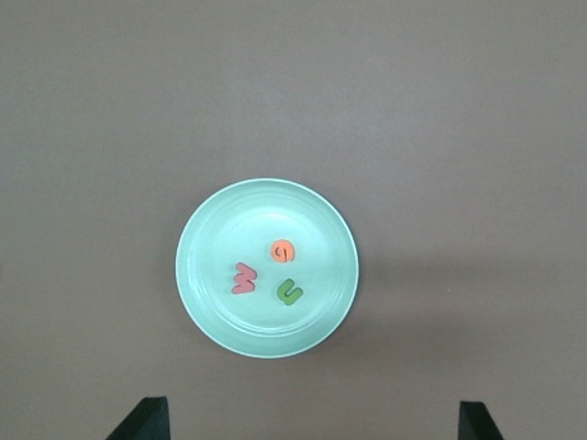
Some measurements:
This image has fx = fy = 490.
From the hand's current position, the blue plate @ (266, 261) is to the left.
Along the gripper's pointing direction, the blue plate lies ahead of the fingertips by 0.393 meters.
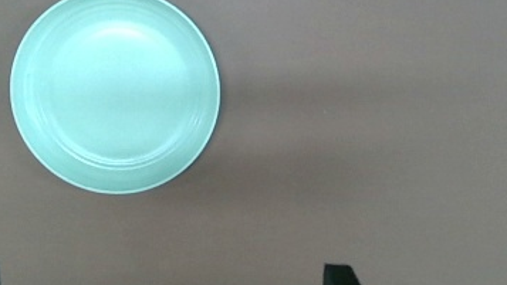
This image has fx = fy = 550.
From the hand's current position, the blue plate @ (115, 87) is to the left.
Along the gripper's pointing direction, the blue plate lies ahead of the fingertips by 0.379 meters.
